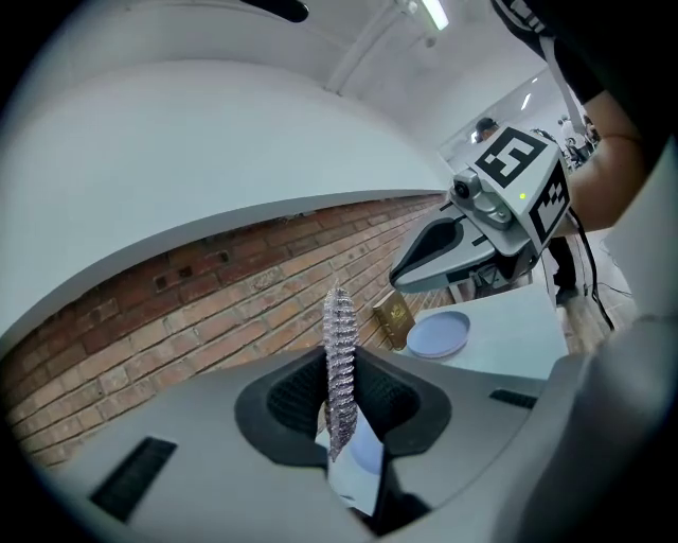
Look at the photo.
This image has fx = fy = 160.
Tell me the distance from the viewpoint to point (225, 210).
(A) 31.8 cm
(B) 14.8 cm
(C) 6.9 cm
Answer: A
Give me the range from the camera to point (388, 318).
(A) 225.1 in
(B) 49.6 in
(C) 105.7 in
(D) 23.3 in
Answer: D
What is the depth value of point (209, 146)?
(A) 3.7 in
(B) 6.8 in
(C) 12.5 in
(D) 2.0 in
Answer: C
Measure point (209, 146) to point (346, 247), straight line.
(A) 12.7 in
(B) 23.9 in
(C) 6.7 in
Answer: B
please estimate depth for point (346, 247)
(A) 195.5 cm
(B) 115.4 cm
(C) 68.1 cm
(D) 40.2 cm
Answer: C
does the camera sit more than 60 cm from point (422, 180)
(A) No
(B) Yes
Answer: B
